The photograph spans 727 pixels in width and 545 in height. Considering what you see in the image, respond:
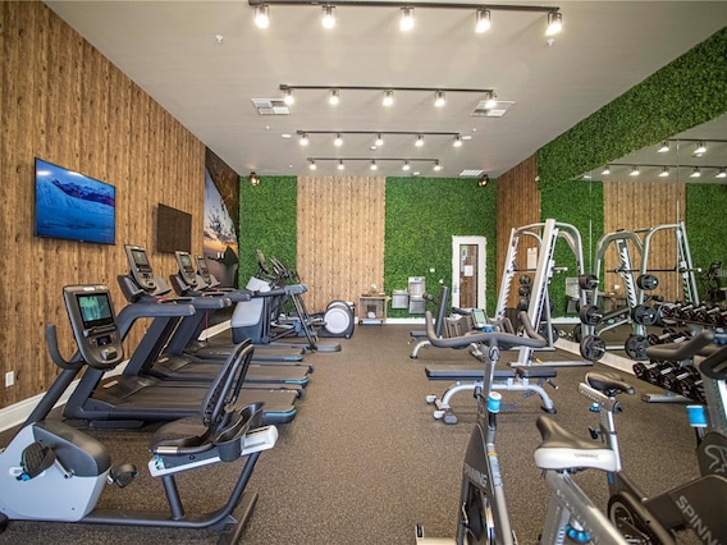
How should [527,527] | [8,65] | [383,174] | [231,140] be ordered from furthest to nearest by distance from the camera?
[383,174] > [231,140] > [8,65] > [527,527]

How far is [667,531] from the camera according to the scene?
1.49 metres

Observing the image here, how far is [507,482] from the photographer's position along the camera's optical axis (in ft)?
7.92

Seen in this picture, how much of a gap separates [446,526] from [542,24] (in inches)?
169

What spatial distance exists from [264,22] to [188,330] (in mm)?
3458

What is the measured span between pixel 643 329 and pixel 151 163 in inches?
265

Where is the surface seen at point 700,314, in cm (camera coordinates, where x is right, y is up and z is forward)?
(337, -42, 395)

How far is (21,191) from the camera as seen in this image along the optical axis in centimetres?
326

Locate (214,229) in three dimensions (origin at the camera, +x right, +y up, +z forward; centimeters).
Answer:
(-312, 89, 795)

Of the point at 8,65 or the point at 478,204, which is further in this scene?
the point at 478,204

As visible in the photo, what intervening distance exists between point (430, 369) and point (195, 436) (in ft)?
8.62

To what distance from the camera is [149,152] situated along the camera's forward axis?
529 cm

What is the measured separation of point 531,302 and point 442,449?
230 centimetres

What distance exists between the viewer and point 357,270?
32.0 feet

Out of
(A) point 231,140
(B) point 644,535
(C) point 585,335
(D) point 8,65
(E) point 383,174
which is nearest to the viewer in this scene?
(B) point 644,535

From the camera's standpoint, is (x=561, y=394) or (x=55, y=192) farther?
(x=561, y=394)

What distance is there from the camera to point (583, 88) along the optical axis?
5041 millimetres

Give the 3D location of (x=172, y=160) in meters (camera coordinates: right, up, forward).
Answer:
(-3.00, 1.75, 5.95)

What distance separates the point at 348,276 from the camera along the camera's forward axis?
9.72 meters

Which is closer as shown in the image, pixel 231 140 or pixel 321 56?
pixel 321 56

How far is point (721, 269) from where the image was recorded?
4217 mm

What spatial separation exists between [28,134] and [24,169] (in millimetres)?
312

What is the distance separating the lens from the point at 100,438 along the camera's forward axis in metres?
2.92
